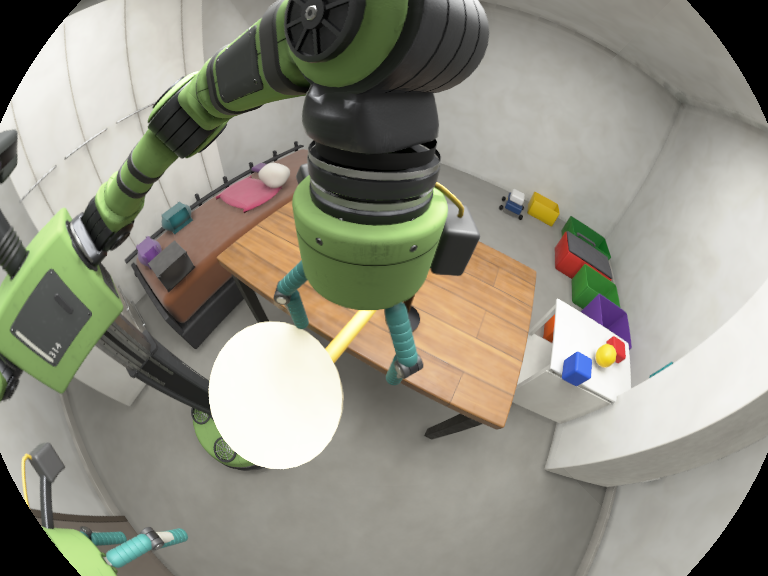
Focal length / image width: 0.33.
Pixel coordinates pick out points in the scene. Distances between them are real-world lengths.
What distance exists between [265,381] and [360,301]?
14.7 centimetres

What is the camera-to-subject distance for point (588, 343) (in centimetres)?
109.4

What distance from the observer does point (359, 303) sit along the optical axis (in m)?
0.133

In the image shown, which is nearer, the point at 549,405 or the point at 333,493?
the point at 333,493

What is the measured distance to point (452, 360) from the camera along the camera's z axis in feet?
2.551

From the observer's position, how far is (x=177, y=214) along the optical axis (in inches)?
53.83

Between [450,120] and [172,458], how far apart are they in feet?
15.413

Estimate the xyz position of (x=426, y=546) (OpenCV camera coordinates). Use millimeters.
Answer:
(234, 1424, 846)

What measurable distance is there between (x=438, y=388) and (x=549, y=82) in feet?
12.047

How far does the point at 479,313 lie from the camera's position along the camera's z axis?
905mm

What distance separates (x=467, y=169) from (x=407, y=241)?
401.1cm

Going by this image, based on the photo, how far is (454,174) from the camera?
11.104 feet

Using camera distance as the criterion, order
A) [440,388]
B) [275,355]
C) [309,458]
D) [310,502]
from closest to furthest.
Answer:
[309,458]
[275,355]
[440,388]
[310,502]

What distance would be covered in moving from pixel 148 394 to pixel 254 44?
2.111 meters

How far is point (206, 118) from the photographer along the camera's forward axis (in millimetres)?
152

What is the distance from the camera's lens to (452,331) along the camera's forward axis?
2.775 ft

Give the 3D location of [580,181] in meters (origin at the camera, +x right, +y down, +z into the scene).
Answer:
(2.770, -1.501, 2.565)

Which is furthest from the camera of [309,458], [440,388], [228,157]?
[228,157]

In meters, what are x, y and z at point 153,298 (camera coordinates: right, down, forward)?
(-1.487, 0.068, 1.142)

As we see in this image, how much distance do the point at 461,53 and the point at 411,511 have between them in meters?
1.610

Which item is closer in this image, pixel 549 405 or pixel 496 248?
pixel 549 405

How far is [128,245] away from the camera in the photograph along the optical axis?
1.269 meters

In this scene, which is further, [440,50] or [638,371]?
[638,371]
